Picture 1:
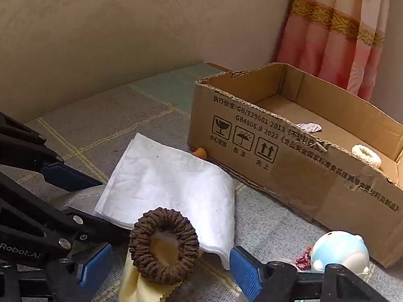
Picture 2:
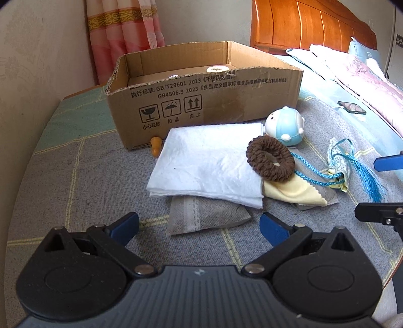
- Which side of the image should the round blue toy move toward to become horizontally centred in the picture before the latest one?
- left
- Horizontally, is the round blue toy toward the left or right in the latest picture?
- right
